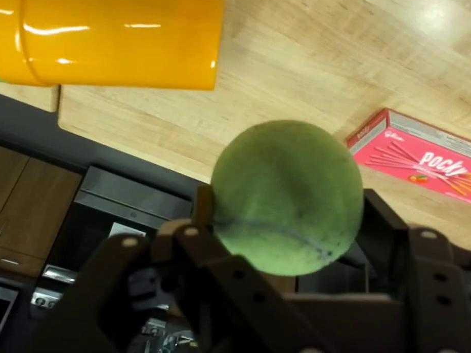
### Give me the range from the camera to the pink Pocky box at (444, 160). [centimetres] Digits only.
34.1

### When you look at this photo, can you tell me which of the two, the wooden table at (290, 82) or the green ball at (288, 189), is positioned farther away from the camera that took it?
wooden table

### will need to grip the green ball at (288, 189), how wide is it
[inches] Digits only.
2.3

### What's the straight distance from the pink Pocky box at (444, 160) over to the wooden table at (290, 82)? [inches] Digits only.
6.2

